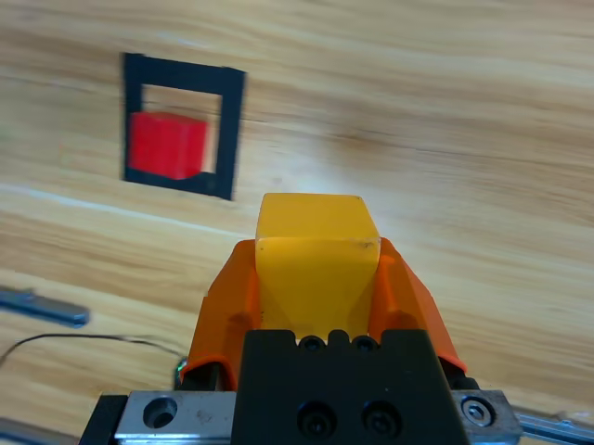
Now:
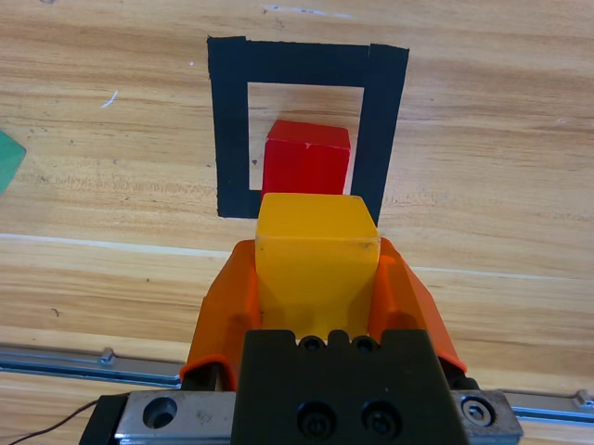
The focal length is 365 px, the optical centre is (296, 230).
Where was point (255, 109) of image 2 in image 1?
[147, 103]
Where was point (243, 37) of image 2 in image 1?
[143, 54]
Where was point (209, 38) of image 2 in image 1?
[124, 53]
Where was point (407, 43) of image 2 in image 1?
[244, 68]
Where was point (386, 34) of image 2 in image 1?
[232, 61]
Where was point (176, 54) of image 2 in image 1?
[101, 60]
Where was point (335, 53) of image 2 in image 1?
[200, 70]
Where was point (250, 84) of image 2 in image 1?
[142, 85]
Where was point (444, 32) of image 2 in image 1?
[268, 63]
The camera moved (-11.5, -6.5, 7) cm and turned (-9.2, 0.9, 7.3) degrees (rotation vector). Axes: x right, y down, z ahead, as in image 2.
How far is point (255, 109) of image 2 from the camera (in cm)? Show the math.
In image 1: (147, 103)
Lens distortion: small
Without the rotation = (147, 103) rotated by (9.2, -0.9, -7.3) degrees = (110, 54)
Disparity in x = 110 - 255 = -145 px
Pixels from centre = 110 - 296 = -186 px
Depth = (focal length * move right - pixels from centre * move ahead) / disparity = (365 * (-11.5) - (-186) * 7) / (-145) = (-4197.5 - (-1302)) / (-145) = -2895.5 / (-145) = 20.0 cm
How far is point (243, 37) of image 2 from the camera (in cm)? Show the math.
In image 1: (143, 54)
Lens distortion: small
Without the rotation = (143, 54) rotated by (9.2, -0.9, -7.3) degrees = (94, -2)
Disparity in x = 94 - 243 = -149 px
Pixels from centre = 94 - 296 = -202 px
Depth = (focal length * move right - pixels from centre * move ahead) / disparity = (365 * (-11.5) - (-202) * 7) / (-149) = (-4197.5 - (-1414)) / (-149) = -2783.5 / (-149) = 18.7 cm
